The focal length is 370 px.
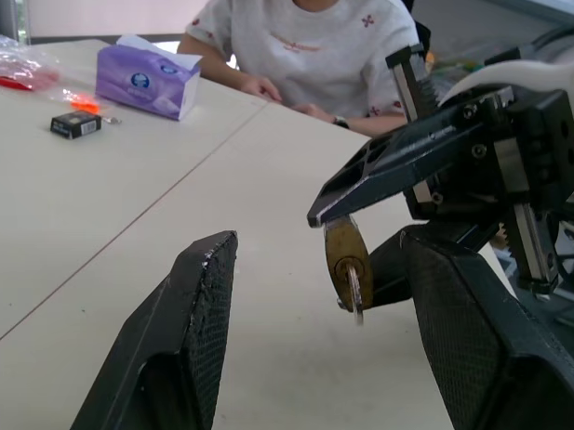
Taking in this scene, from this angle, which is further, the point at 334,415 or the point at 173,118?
the point at 173,118

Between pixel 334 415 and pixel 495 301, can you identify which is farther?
pixel 334 415

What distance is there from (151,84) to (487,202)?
46.3 cm

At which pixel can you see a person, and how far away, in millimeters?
(314, 45), 853 millimeters

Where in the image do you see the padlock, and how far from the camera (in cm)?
[344, 253], 10.3 cm

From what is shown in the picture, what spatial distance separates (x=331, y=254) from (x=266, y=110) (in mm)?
618

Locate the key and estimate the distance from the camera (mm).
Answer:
[353,298], 107 mm

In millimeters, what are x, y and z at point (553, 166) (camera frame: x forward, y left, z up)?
(118, -87, 16)

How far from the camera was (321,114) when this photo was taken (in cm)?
84.4

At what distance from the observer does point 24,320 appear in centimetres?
21.1

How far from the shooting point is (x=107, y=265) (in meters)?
0.263

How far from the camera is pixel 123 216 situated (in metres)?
0.313

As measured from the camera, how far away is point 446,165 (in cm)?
11.7

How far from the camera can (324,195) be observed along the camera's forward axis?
0.349ft

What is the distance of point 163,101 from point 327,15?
1.663ft

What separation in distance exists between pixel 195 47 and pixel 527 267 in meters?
0.961

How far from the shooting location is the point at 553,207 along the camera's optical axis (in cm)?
12.1

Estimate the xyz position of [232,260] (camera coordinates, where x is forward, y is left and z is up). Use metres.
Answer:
(0.102, 0.015, -0.013)

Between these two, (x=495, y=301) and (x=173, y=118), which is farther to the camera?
(x=173, y=118)

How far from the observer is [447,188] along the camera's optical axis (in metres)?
0.150
